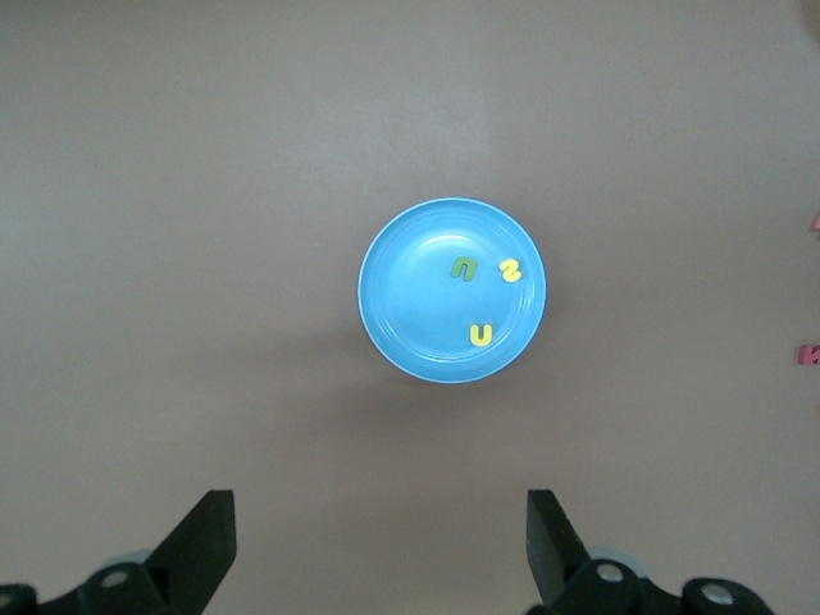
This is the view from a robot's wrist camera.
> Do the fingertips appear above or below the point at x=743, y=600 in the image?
above
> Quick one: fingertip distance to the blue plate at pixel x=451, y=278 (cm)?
approx. 39.1 centimetres
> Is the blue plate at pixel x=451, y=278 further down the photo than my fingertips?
no
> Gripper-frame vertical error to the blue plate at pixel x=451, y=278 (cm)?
up: 6.6 centimetres
